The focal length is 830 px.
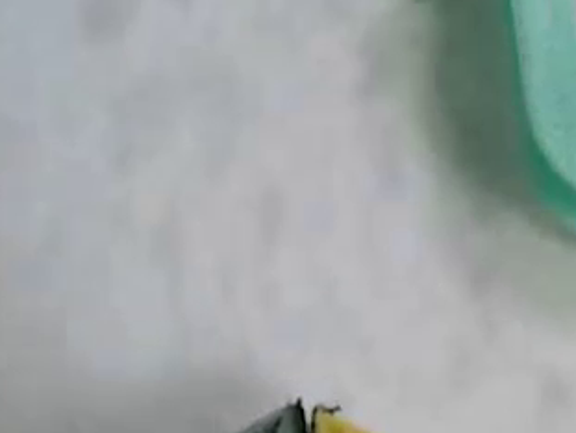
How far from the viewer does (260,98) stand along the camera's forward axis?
0.177 metres

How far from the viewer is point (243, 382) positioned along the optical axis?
17.0 centimetres

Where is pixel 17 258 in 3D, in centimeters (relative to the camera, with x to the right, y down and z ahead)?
(-5.5, 0.9, 17.7)

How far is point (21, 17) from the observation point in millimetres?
186

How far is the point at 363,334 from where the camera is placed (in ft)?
0.556

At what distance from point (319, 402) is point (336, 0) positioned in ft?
0.272

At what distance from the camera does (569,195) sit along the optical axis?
162 millimetres

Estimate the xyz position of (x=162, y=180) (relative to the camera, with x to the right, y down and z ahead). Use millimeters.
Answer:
(-26, -7, 178)

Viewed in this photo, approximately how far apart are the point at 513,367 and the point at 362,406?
0.106 feet

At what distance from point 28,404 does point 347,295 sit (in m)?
0.069

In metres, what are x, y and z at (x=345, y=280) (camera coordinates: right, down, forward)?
(0.012, 0.013, 0.172)

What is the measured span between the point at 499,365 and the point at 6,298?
0.102m

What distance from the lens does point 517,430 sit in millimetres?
165

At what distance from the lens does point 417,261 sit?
6.73 inches

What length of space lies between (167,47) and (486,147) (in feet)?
0.226

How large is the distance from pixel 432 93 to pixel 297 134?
0.097 ft

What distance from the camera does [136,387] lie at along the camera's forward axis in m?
0.172

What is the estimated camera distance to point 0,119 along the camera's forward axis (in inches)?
7.13
